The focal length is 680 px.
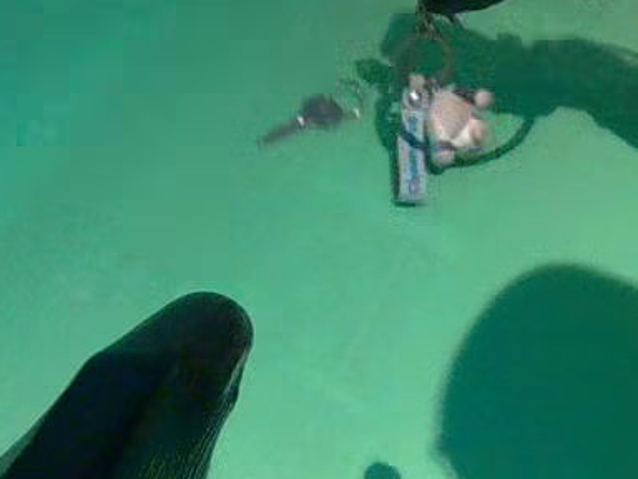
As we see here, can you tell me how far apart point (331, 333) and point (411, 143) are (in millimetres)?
124

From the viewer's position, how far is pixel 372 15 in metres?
0.436

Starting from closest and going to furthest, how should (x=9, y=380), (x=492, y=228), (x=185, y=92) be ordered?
(x=9, y=380), (x=492, y=228), (x=185, y=92)

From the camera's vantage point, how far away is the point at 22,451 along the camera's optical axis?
6.6 centimetres

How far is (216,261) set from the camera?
0.321m

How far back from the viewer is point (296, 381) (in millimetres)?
283

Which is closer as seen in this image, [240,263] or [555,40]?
[240,263]

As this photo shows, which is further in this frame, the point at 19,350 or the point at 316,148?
the point at 316,148

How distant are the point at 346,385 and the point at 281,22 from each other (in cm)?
24.9

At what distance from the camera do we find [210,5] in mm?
445

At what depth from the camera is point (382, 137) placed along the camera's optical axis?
37.1 centimetres

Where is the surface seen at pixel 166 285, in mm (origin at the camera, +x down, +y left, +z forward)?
(21, 68, 314)

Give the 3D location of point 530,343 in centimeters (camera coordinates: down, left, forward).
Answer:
(4.7, -9.6, 29.7)

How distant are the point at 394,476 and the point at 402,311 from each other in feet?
0.247

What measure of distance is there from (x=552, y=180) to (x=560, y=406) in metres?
0.130

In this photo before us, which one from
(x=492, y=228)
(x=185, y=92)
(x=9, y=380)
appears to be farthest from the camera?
(x=185, y=92)

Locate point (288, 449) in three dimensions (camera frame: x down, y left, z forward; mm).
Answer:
(83, 12, 265)

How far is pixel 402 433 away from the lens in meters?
0.269

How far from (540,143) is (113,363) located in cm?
33.3

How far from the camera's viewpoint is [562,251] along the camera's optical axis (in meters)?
0.327

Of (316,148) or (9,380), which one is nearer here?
(9,380)

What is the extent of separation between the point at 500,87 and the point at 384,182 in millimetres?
104

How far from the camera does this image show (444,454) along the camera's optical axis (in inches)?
10.45
